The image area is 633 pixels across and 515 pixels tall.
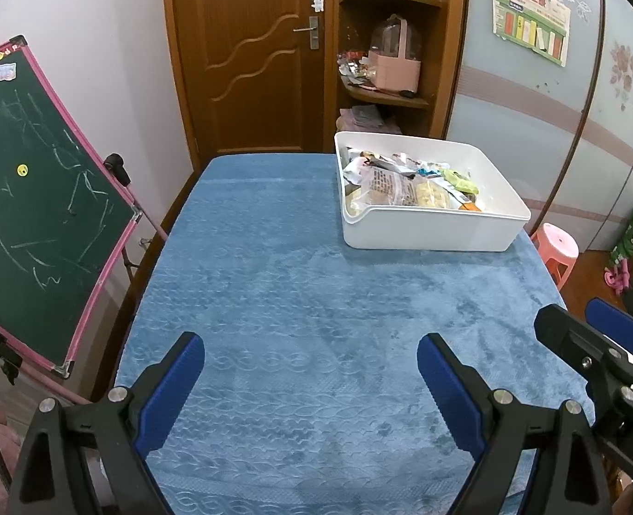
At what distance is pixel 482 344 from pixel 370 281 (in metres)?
0.174

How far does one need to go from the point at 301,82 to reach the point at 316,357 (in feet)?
4.823

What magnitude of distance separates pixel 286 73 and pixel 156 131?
0.741m

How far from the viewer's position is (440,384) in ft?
0.284

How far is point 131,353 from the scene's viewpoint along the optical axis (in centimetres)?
28.5

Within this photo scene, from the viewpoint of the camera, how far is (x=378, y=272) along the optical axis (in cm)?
38.4

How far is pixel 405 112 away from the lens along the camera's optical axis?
111.1 centimetres

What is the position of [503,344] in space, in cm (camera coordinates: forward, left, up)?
(30.3, -24.6, -11.3)

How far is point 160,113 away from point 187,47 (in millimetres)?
416

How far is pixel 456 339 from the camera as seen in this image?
0.312 m

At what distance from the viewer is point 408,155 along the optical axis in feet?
1.744

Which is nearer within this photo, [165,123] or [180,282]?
[180,282]

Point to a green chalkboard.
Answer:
[28, 204]

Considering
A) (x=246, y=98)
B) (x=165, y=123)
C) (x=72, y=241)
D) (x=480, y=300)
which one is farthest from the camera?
(x=246, y=98)

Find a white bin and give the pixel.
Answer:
(430, 230)

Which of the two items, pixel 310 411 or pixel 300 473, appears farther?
pixel 310 411

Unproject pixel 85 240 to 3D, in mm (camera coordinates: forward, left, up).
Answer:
(499, 535, 40)

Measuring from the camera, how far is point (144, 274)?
45.44 inches

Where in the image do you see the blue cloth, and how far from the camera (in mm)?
(291,297), 355 mm

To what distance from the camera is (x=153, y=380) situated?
7.4 cm

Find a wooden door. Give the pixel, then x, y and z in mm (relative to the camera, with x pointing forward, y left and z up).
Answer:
(254, 47), at (1162, 312, 1098)
